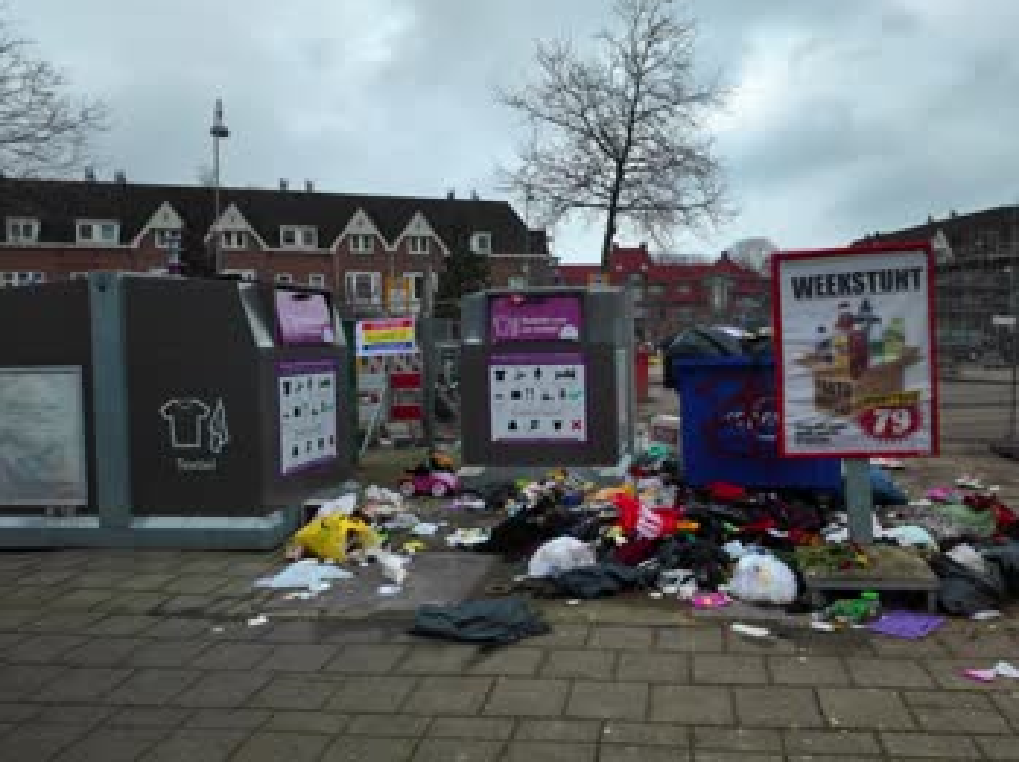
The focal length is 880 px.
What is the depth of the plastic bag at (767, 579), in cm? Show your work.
Endpoints: (727, 585), (799, 584)
Actual size ≈ 39.3 cm
Size in the image = √((799 − 727)² + (585 − 584)²) = 72 px
Distance = focal length × actual size / size in the image = 880 × 39.3 / 72 = 480.3 cm
